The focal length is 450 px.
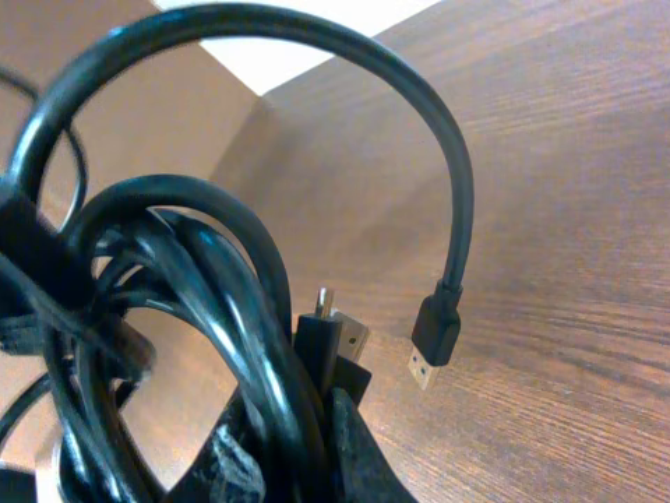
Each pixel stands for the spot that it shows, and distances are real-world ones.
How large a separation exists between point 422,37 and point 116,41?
1.768 feet

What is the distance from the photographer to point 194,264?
8.6 cm

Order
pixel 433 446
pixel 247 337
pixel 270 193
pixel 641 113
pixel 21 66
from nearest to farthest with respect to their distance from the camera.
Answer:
1. pixel 247 337
2. pixel 433 446
3. pixel 641 113
4. pixel 270 193
5. pixel 21 66

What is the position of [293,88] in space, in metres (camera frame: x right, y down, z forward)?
(-0.077, -0.297, 0.823)

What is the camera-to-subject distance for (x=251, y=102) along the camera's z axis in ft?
3.08

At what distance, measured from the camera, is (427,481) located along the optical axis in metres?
0.24

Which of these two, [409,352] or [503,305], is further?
[409,352]

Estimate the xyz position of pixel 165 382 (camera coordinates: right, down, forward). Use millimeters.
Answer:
(-207, 159, 538)

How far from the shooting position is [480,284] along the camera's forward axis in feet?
0.96

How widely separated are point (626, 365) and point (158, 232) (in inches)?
8.39

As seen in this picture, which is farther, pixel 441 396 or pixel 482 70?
pixel 482 70

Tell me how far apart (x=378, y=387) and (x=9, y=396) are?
693mm

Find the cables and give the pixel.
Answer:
[265,348]

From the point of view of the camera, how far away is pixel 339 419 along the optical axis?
7.7 centimetres

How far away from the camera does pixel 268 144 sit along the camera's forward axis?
750 mm

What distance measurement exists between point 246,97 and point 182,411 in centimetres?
67.4

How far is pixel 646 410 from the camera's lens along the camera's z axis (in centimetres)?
19.7

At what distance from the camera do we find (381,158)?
464mm

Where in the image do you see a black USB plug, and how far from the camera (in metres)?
(433, 340), 0.158 metres
